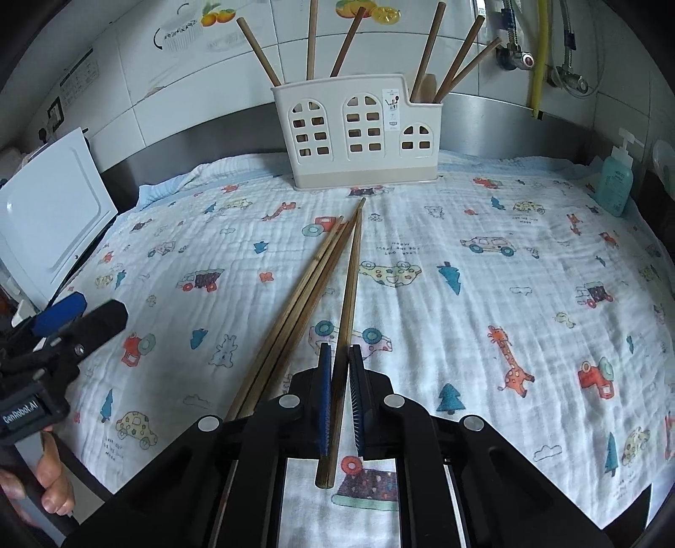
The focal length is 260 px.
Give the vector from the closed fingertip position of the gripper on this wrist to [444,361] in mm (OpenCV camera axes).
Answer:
(64, 9, 15)

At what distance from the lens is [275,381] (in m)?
0.147

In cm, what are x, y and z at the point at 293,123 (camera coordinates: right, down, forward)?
(-4.9, -18.7, 25.3)

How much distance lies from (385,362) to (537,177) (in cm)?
41.3

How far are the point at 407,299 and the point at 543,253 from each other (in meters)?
0.158

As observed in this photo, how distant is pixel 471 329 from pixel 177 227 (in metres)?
0.365

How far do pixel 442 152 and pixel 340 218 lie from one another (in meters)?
0.249

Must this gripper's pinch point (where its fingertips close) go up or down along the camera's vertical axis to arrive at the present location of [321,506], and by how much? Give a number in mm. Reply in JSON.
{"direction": "down", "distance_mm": 75}

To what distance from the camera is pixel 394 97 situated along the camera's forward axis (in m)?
0.220

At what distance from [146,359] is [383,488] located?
0.648 ft

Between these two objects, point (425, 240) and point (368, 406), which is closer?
point (368, 406)

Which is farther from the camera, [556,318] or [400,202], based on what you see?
[400,202]

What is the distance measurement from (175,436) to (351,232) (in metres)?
0.222

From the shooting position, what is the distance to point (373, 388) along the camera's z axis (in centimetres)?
8.7

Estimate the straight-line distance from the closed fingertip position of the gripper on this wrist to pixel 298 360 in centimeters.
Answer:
4.0

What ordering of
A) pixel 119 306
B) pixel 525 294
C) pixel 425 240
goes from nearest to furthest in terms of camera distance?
pixel 119 306, pixel 525 294, pixel 425 240

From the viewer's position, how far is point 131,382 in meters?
0.152

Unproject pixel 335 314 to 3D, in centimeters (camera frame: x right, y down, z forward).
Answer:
(-0.1, 1.9, 17.9)

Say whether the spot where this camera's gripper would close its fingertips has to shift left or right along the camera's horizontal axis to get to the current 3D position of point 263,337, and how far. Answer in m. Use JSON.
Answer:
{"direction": "left", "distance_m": 0.052}

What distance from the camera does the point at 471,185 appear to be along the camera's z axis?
0.289m

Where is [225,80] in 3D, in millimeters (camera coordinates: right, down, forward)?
(-192, -356, 311)

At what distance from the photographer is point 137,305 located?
212 mm

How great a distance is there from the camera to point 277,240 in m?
0.249

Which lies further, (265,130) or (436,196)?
(265,130)

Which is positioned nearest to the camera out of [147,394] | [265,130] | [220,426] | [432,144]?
[220,426]

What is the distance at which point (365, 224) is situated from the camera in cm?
24.8

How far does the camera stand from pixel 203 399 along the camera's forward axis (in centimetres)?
14.4
